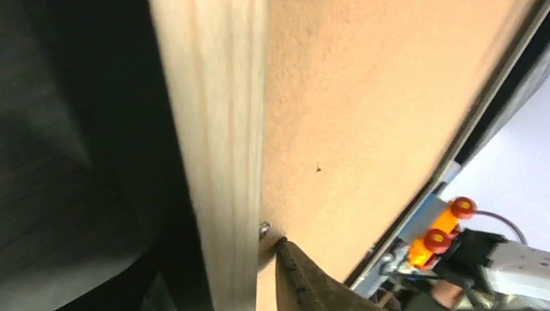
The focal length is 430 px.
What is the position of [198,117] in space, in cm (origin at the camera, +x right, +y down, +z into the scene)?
(-1.3, -0.6, 7.0)

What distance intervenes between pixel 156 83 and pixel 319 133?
3.65 inches

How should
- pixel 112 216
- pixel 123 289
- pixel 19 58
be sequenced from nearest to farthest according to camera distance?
pixel 19 58 → pixel 123 289 → pixel 112 216

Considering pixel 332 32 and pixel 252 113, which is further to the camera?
pixel 332 32

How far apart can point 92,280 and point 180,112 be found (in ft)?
0.27

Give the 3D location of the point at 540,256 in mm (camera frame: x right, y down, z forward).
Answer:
(351, 136, 600)

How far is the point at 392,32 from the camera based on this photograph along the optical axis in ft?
0.51

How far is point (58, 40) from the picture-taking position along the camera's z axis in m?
0.07

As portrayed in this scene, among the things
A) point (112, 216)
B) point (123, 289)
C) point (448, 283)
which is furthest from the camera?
point (448, 283)

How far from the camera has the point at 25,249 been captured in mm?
93

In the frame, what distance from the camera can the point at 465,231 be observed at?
690mm

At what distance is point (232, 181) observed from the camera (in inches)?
3.51

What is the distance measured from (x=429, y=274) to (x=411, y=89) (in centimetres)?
53.5

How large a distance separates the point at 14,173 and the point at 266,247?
101 millimetres

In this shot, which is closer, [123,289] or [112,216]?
[123,289]

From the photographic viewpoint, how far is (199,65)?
0.06m

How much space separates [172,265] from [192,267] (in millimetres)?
10

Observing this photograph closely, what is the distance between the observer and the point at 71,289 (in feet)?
0.38

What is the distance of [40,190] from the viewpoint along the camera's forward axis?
88 millimetres

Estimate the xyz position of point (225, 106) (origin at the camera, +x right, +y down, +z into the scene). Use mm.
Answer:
(-9, -8, 75)

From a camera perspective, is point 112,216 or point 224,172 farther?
point 112,216

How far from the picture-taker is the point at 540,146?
871 millimetres
